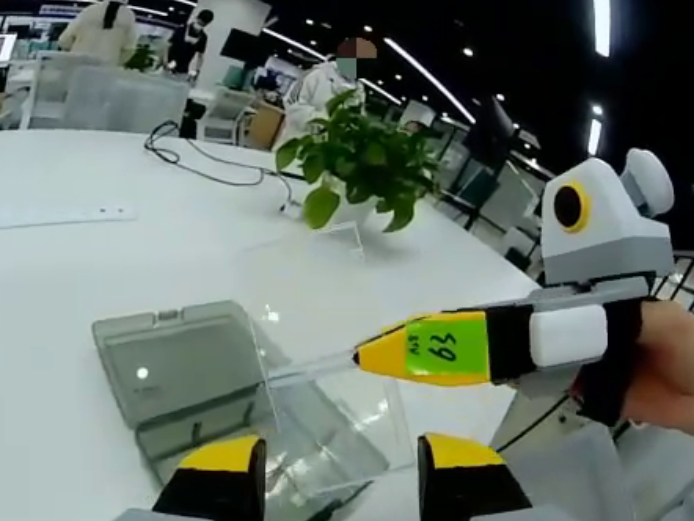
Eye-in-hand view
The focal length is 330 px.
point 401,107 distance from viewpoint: 5.419 m
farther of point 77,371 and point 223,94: point 223,94
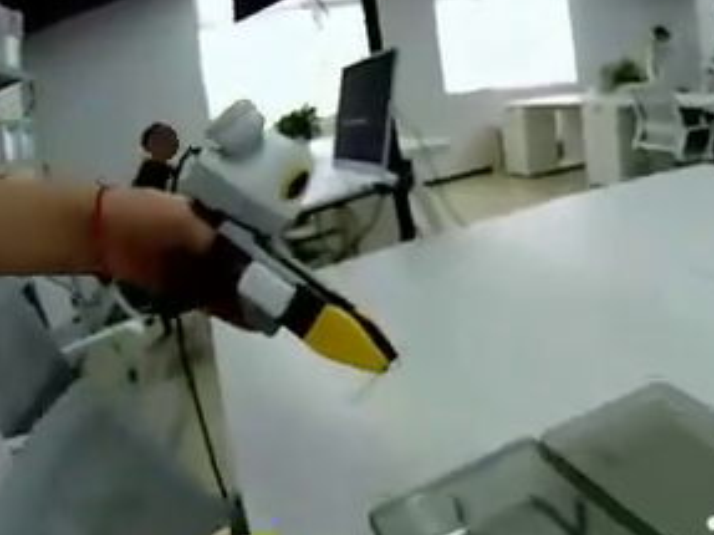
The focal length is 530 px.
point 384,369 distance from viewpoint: 0.292 m
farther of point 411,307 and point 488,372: point 411,307
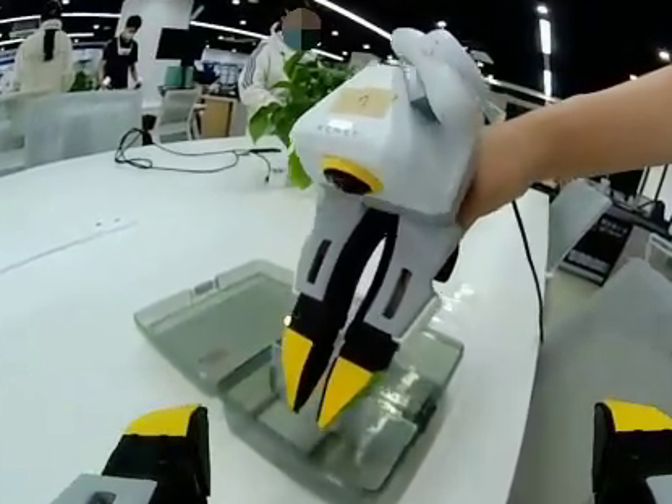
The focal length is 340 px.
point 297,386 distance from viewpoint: 0.178 m
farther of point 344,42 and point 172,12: point 344,42
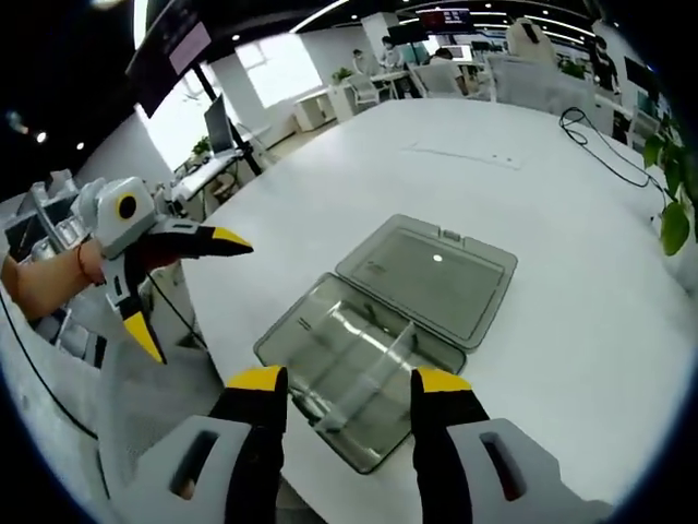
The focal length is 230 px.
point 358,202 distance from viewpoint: 0.388 m
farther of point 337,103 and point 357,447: point 337,103
